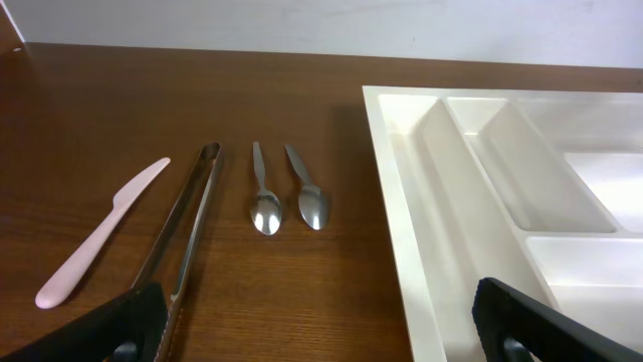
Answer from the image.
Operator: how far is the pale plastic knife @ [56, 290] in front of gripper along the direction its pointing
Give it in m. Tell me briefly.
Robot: Approx. 0.107 m.
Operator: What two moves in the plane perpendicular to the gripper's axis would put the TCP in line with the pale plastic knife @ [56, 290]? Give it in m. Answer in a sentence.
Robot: The gripper should go 0.195 m to the left and 0.104 m down.
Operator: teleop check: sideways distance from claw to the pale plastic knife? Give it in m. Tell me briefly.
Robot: 0.195 m to the left, approximately.
